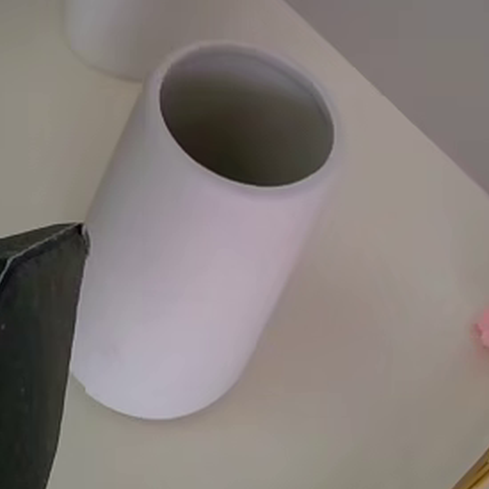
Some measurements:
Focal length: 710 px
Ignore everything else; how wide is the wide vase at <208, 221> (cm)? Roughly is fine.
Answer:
7
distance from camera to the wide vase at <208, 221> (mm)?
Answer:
193
